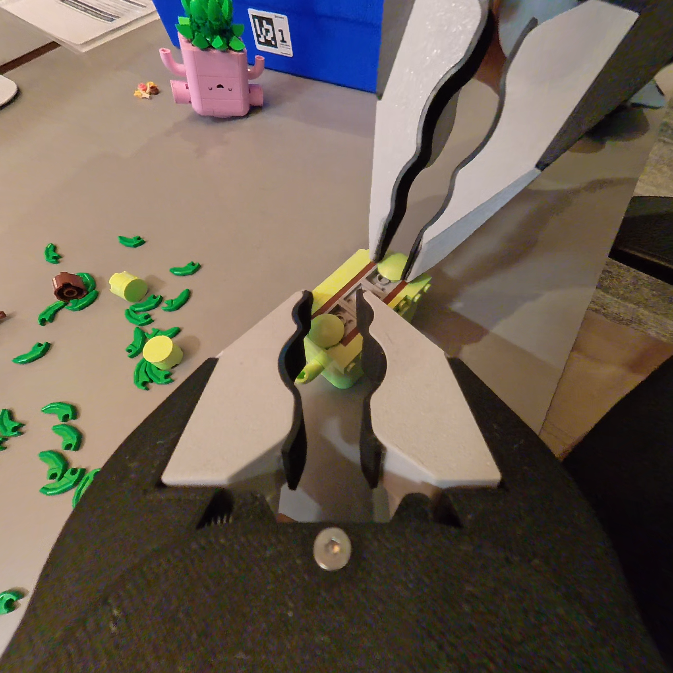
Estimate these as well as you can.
Give me the depth of point x=563, y=270. Answer: about 20.3 cm
Which one is deeper in the image, point x=279, y=641 or point x=410, y=320? Answer: point x=410, y=320
Point x=657, y=587 and point x=92, y=161: which one is nearer to the camera? Answer: point x=657, y=587
